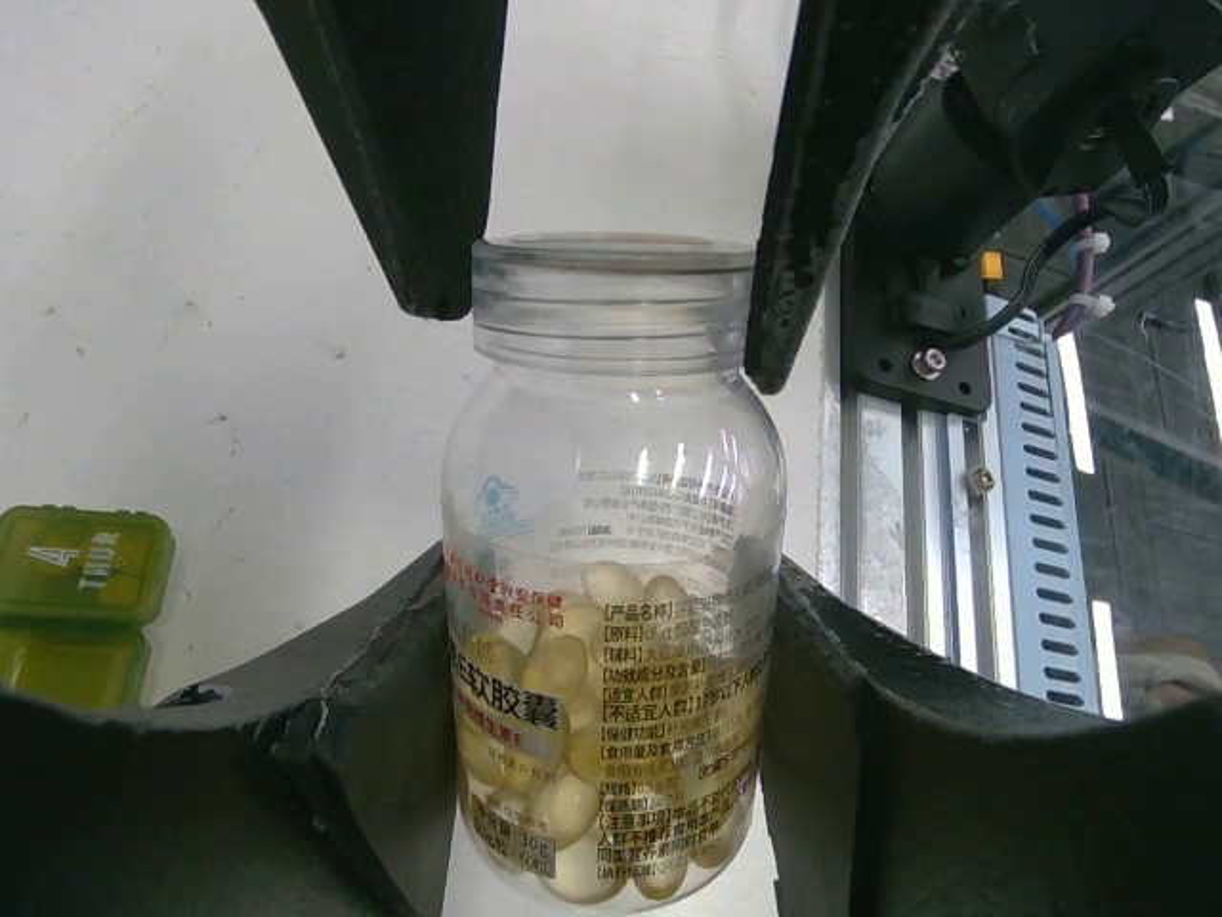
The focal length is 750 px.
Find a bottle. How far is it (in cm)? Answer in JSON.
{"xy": [613, 488], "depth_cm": 9.0}
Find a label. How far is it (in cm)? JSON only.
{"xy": [531, 851], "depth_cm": 10.4}
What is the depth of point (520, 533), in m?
0.093
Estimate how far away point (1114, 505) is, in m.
0.336
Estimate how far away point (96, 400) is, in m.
0.230
